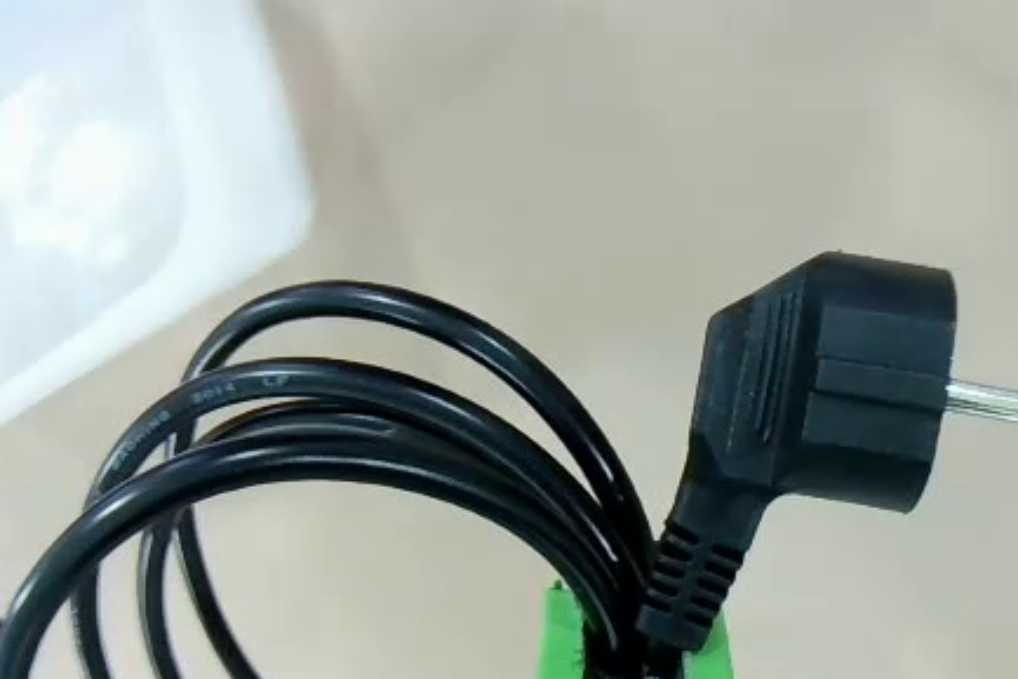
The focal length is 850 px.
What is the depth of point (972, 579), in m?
0.366
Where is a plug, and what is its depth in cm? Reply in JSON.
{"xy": [824, 386], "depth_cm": 10.6}
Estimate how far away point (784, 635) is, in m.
0.385
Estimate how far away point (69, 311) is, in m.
0.411
